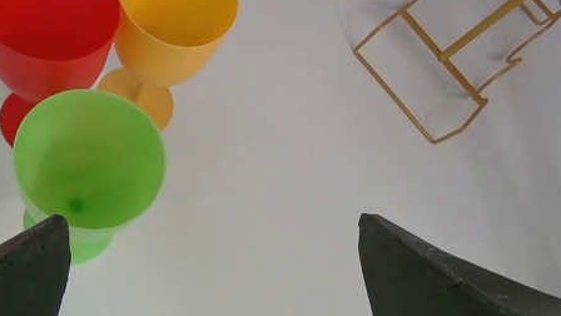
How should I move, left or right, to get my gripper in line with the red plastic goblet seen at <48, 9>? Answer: left
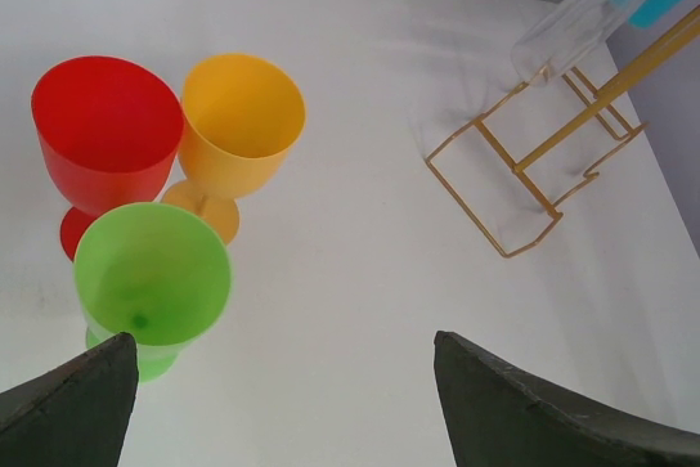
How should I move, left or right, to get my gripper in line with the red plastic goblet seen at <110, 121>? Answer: left
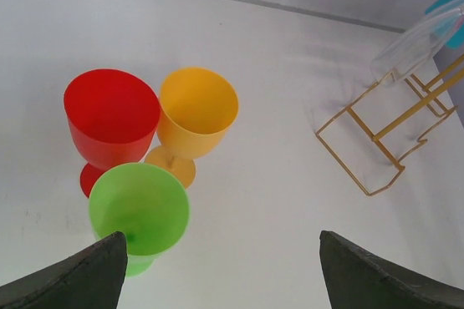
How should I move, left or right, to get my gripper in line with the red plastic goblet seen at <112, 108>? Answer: left
